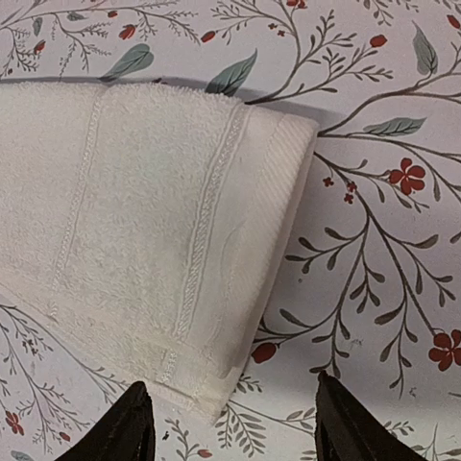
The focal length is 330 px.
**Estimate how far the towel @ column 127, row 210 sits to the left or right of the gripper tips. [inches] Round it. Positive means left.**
2

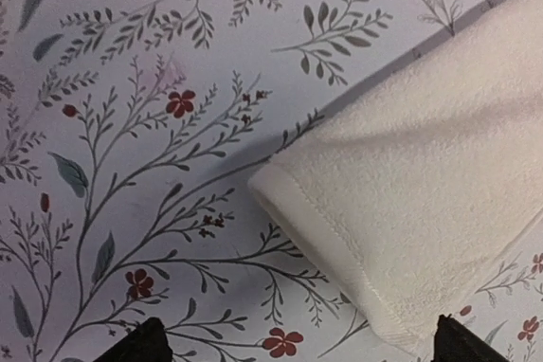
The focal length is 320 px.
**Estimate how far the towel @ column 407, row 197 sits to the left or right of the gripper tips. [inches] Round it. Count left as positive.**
-2

